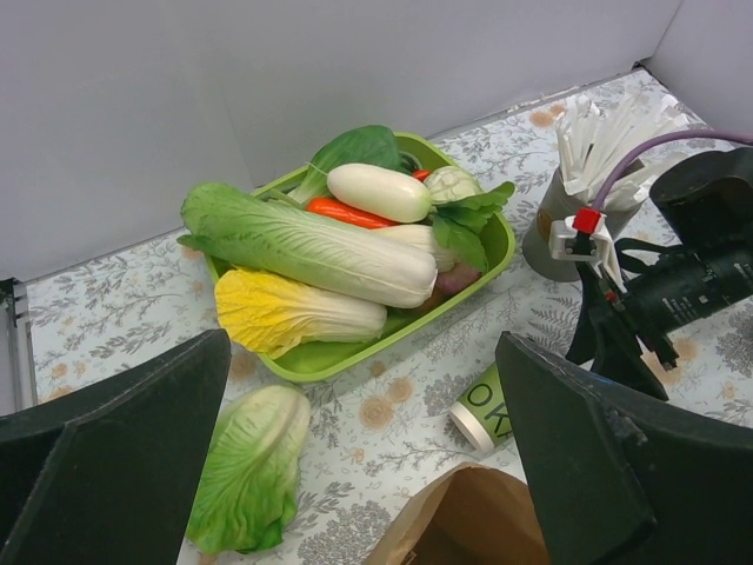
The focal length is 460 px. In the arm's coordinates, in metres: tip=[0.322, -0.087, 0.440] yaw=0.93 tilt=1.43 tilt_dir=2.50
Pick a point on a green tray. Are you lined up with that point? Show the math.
Green tray: at (312, 361)
Going straight down, the gripper lands at: (366, 501)
Gap right in the picture ≈ -0.068 m
Gap up in the picture ≈ 0.155 m
Picture right, in the arm's axes = (cos(yaw), sin(yaw)) = (cos(0.93), sin(0.93)) = (0.598, 0.802)
Picture up, in the arm's axes = (-sin(yaw), cos(yaw)) = (-0.802, 0.598)
Move = gap right × picture right + gap up × picture up = -0.068 × (0.598, 0.802) + 0.155 × (-0.802, 0.598) = (-0.165, 0.038) m
Target = tip + move = (0.322, -0.087) + (-0.165, 0.038) = (0.157, -0.049) m
Length of the move = √((-0.165)² + 0.038²) = 0.169 m
Lined up (within 0.02 m)? 0.169 ≥ 0.02, so no
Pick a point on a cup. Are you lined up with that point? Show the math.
Cup: at (479, 411)
Going straight down, the gripper lands at: (366, 501)
Gap right in the picture ≈ 0.120 m
Gap up in the picture ≈ 0.080 m
Picture right, in the arm's axes = (cos(yaw), sin(yaw)) = (cos(0.93), sin(0.93)) = (0.598, 0.802)
Picture up, in the arm's axes = (-sin(yaw), cos(yaw)) = (-0.802, 0.598)
Move = gap right × picture right + gap up × picture up = 0.120 × (0.598, 0.802) + 0.080 × (-0.802, 0.598) = (0.008, 0.144) m
Target = tip + move = (0.322, -0.087) + (0.008, 0.144) = (0.330, 0.057) m
Length of the move = √(0.008² + 0.144²) = 0.144 m
Lined up (within 0.02 m)? 0.144 ≥ 0.02, so no
